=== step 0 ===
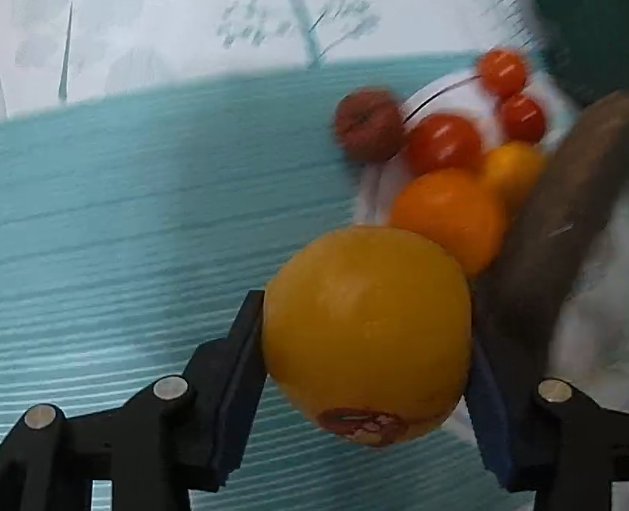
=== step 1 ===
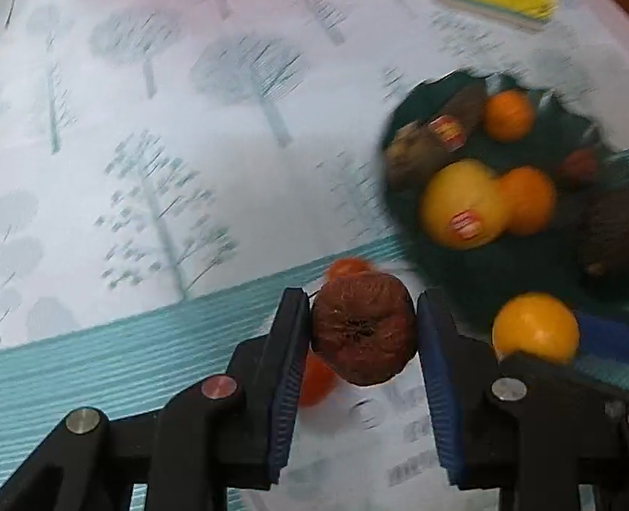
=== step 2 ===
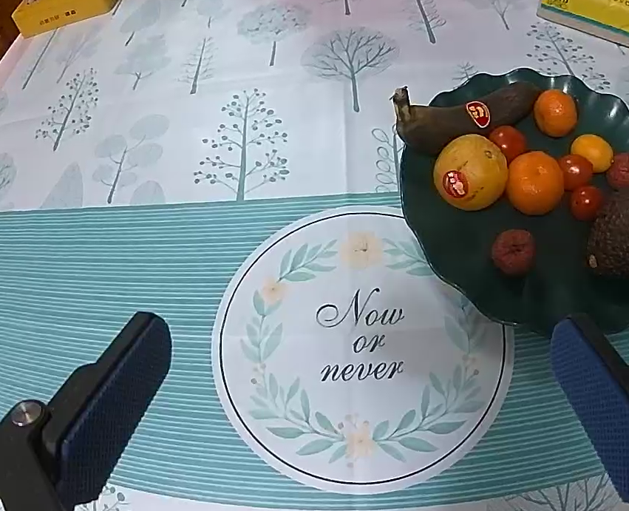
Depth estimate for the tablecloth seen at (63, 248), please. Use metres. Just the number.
0.366

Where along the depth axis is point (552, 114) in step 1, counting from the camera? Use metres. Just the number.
0.345

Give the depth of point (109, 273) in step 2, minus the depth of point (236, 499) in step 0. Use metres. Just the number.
0.189

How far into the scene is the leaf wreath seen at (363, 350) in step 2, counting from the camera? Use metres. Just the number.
0.296

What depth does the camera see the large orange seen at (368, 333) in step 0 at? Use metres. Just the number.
0.090

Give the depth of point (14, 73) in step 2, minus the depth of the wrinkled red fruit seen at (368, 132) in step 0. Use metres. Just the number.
0.341

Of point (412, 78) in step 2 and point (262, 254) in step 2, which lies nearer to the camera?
point (262, 254) in step 2

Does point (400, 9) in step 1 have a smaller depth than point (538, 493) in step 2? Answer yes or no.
No.

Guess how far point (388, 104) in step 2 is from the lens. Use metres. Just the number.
0.386

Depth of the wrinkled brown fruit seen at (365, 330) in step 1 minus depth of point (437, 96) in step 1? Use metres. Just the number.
-0.201

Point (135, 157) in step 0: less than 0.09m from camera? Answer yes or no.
No.

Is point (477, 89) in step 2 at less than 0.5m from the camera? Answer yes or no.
Yes.

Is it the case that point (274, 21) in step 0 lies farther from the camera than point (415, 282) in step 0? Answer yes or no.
Yes.

